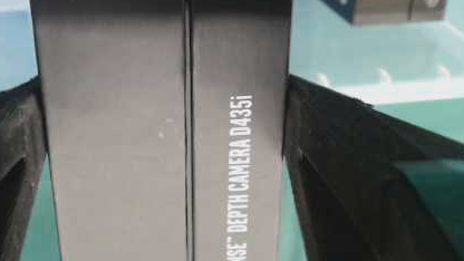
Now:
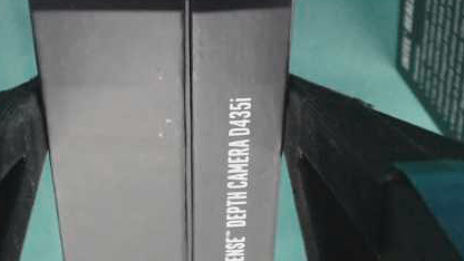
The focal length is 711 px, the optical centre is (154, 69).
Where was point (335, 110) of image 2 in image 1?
on the gripper
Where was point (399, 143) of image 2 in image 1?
on the gripper
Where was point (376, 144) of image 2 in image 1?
on the gripper
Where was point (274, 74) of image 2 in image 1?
moved
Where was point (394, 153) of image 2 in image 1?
on the gripper
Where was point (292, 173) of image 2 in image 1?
on the gripper
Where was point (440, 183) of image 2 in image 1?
on the gripper
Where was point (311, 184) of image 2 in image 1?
on the gripper
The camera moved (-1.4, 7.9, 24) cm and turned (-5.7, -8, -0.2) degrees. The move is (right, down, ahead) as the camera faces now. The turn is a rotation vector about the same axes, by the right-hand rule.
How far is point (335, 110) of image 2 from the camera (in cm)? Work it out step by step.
In image 1: it moves with the camera, so can't triangulate
Depth ≈ 13.5 cm
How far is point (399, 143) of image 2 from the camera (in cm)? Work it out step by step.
In image 1: it moves with the camera, so can't triangulate
Depth ≈ 11.6 cm
